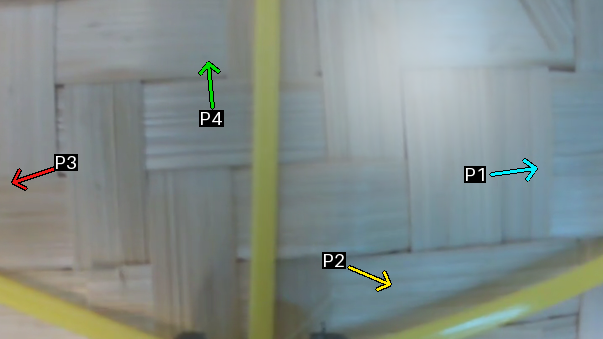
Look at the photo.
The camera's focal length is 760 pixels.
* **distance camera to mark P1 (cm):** 11.9
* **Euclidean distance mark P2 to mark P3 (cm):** 5.8
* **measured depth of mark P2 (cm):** 11.6
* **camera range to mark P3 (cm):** 10.9
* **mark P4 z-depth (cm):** 11.0
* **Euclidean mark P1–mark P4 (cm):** 5.2
